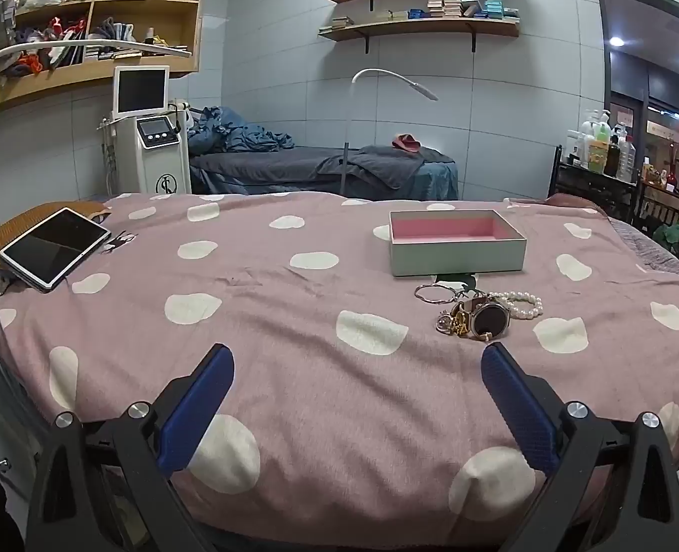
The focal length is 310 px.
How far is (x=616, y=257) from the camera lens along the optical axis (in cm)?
38.8

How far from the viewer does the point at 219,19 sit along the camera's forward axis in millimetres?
2064

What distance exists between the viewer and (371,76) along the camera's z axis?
1614 mm

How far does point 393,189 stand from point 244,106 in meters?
2.050

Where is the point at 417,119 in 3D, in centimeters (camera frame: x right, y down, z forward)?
(44.4, -90.5, 157.1)

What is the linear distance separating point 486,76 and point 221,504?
182.1cm

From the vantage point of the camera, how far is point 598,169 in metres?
0.757

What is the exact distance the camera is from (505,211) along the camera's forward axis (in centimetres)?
60.5

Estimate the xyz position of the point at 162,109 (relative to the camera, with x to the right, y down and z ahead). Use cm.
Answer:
(-100.1, -89.3, 130.6)

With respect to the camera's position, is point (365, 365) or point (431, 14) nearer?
point (365, 365)

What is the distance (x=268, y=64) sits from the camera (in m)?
2.044

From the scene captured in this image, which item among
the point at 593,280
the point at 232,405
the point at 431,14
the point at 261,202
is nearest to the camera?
the point at 232,405

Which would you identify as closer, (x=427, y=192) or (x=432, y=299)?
(x=432, y=299)

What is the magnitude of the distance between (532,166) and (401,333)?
150.8 centimetres

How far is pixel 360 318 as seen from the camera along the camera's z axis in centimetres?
29.6

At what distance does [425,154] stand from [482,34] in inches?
33.59

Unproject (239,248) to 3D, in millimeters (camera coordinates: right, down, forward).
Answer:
(-164, -44, 481)

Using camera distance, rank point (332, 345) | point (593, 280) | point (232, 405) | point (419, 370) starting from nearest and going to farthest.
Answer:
point (232, 405)
point (419, 370)
point (332, 345)
point (593, 280)

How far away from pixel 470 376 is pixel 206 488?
0.228 metres

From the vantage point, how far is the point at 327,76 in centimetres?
179.2

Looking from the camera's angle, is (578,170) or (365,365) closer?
(365,365)

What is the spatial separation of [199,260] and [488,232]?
0.500 m

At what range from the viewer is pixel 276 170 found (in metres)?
1.373
